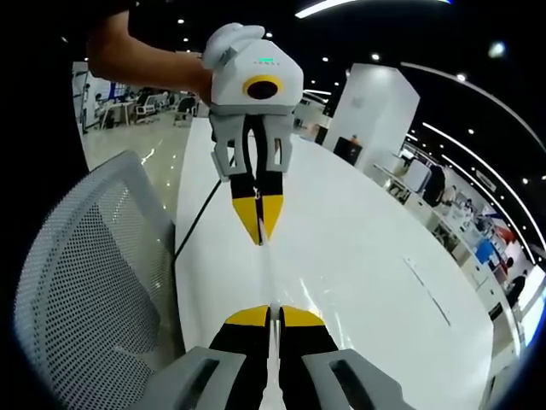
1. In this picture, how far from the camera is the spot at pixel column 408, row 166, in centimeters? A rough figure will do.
It's 194 centimeters away.
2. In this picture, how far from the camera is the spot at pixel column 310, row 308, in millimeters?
Approximately 248 millimeters.
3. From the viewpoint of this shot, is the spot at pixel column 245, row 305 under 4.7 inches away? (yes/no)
no
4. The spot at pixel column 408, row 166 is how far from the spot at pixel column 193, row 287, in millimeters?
About 2769 millimeters apart.
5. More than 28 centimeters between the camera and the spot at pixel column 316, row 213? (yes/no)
yes
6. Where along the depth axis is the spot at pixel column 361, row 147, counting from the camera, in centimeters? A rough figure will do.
Its depth is about 228 centimeters.
